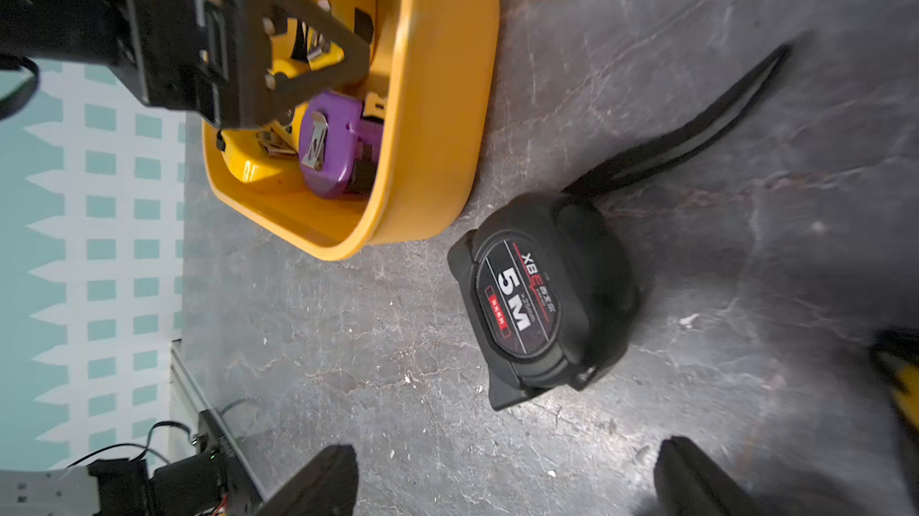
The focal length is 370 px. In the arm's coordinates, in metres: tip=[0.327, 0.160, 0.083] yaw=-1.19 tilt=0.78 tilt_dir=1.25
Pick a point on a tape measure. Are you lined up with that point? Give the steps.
Tape measure: at (540, 268)
Where the gripper would land if it went straight down: (617, 392)
Offset right in the picture ≈ -0.009 m
Offset up in the picture ≈ 0.049 m
Picture right, in the arm's axes = (cos(yaw), sin(yaw)) = (cos(-1.19), sin(-1.19)) = (0.372, -0.928)
Picture up, in the arm's axes = (-sin(yaw), cos(yaw)) = (0.928, 0.372)
Move = offset right × picture right + offset up × picture up = -0.009 × (0.372, -0.928) + 0.049 × (0.928, 0.372) = (0.042, 0.027) m
Target = tip + move = (0.327, 0.160) + (0.042, 0.027) = (0.369, 0.187) m
Distance to move = √(0.042² + 0.027²) = 0.050 m
Lined up (within 0.02 m)? 0.050 ≥ 0.02, so no
